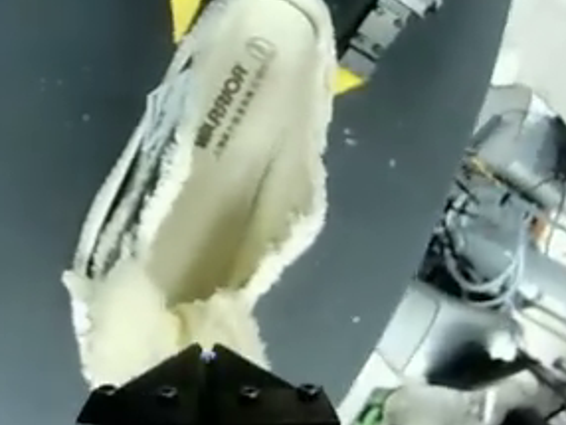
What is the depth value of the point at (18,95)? roughly 20.6 cm
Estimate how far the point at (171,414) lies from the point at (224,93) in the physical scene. roughly 18.1 cm
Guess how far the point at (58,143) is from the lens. roughly 22.2 cm
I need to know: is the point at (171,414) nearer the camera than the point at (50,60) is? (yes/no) yes
